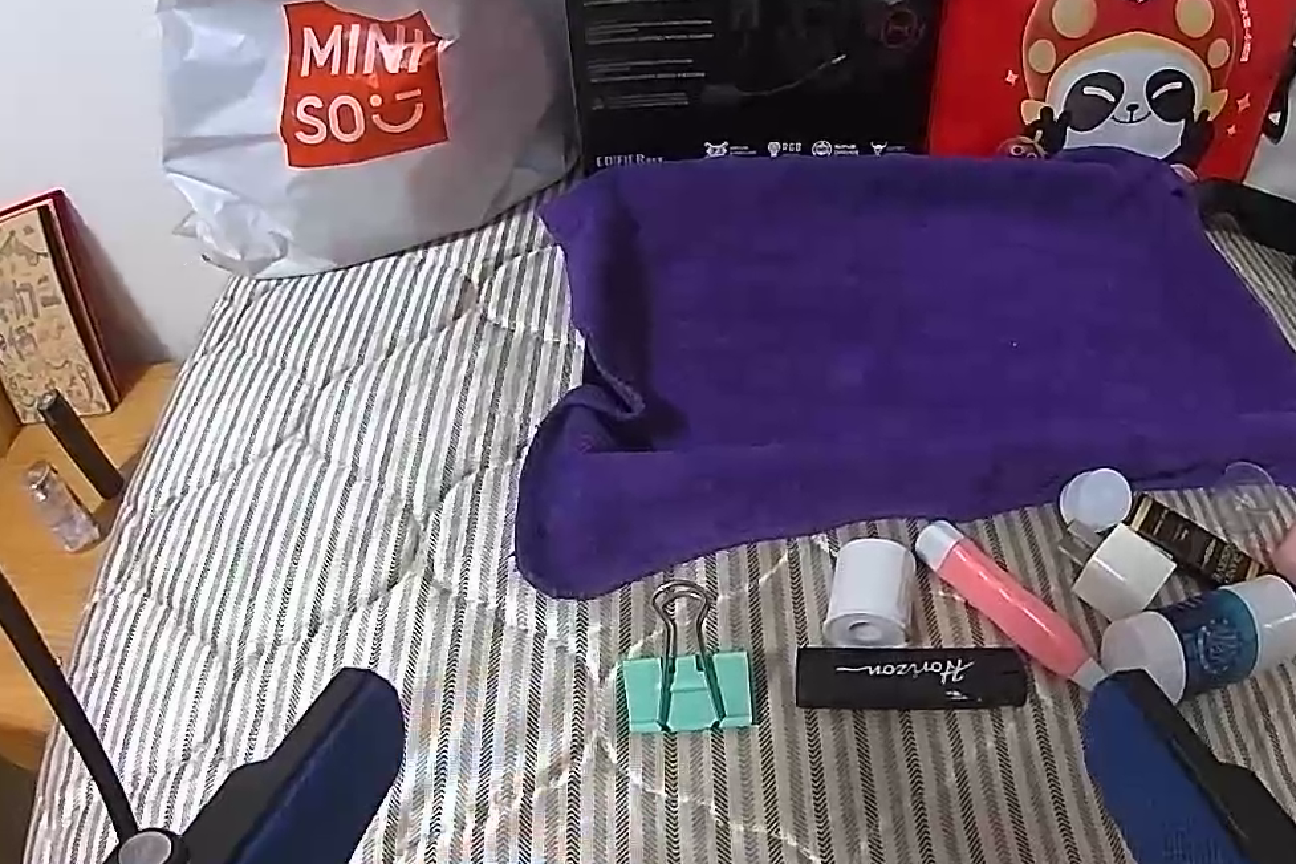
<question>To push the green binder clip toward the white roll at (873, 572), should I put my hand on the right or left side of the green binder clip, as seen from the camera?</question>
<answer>left</answer>
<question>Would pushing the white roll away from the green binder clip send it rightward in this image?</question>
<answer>yes</answer>
